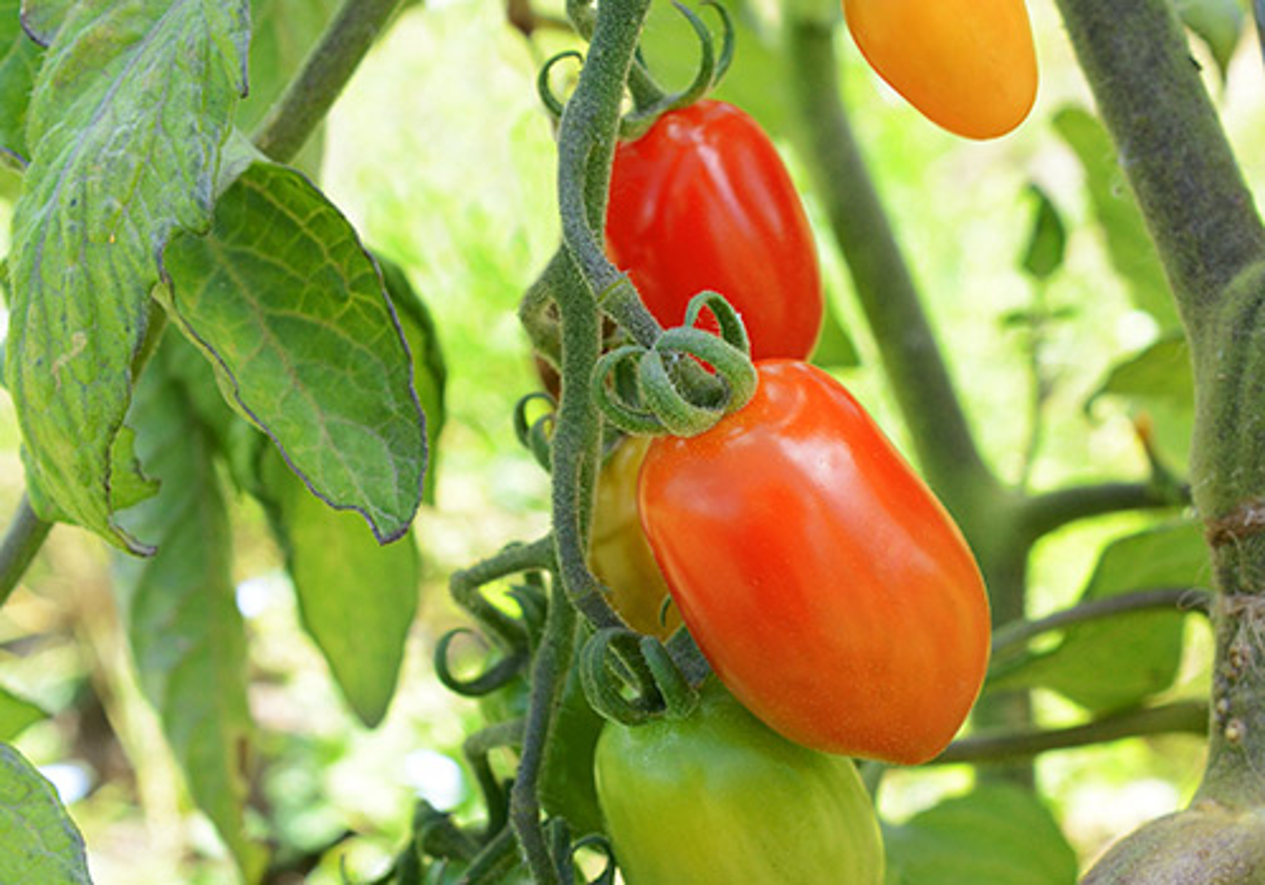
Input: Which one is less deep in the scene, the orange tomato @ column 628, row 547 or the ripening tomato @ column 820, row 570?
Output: ripening tomato
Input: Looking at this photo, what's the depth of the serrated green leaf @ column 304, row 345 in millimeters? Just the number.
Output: 319
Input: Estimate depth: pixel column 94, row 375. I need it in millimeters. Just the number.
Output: 284
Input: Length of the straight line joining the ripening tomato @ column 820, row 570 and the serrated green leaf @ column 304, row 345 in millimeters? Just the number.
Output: 81
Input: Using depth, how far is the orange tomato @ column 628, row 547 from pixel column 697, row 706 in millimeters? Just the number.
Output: 36
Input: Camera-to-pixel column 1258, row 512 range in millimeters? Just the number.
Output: 327
